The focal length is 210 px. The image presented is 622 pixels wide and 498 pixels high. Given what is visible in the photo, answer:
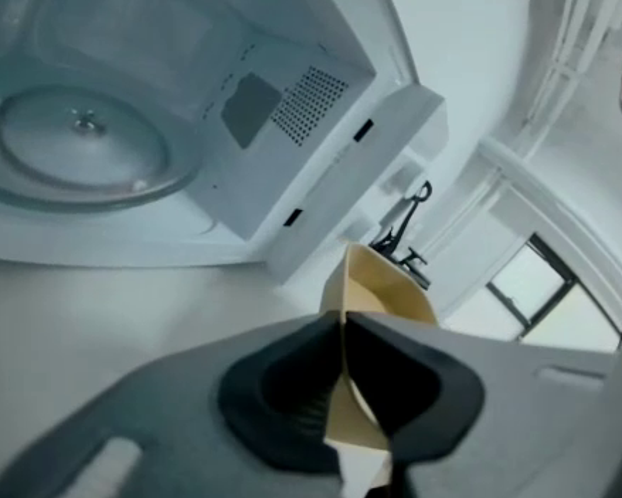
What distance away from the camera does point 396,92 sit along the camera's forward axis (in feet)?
0.51

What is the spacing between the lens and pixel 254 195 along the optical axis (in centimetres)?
21.4

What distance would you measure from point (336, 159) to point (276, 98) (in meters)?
0.10

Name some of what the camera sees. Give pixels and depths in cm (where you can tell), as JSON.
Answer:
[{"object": "container", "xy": [387, 294], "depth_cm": 19.0}, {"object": "microwave", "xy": [84, 131]}]

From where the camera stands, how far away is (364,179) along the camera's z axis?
0.19 m

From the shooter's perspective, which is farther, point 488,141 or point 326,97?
point 488,141

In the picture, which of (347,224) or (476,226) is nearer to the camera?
(347,224)

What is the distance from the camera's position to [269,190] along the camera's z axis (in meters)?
0.20

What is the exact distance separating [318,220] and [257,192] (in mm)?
70

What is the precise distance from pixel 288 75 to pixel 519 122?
11.899 feet

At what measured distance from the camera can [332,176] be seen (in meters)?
0.20

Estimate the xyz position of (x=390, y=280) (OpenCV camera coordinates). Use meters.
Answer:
(0.070, 0.029, 0.185)

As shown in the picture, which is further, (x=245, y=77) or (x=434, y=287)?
(x=434, y=287)

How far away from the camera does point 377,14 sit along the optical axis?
3.35 inches

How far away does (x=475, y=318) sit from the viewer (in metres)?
2.49

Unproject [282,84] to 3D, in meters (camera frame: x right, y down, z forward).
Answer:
(-0.035, -0.179, 0.193)

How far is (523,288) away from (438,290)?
1183 millimetres

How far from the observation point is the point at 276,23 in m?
0.17
